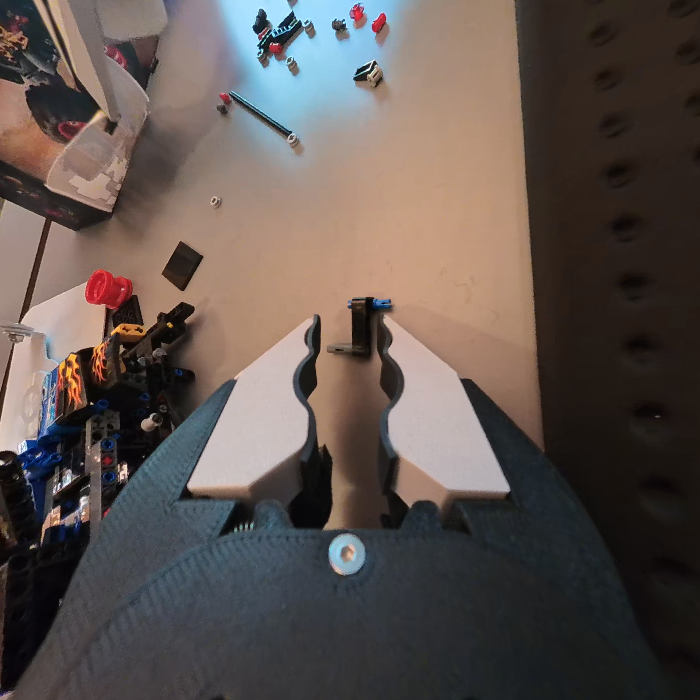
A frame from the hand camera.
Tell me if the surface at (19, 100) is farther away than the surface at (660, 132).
yes
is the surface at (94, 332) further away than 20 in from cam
no
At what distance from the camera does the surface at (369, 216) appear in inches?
6.8 in
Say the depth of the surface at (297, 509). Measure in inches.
5.9 in
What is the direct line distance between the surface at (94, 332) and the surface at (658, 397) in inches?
14.7 in
